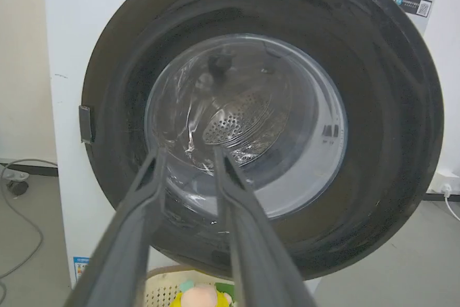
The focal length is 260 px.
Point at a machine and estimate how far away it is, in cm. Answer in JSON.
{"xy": [256, 57], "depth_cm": 42.5}
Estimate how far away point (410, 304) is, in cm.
69.0
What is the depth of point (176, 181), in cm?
50.7
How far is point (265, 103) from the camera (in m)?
0.478
